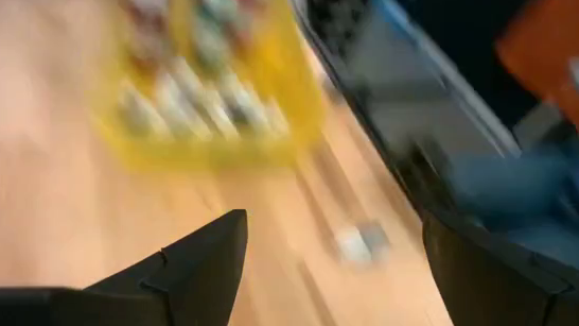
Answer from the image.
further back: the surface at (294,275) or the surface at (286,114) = surface at (286,114)
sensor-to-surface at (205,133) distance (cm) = 31.3
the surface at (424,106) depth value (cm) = 192.0
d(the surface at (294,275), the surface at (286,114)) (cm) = 18.6
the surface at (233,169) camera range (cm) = 33.4
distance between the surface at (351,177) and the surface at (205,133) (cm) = 15.4
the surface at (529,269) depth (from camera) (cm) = 6.4
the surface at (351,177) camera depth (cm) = 35.9
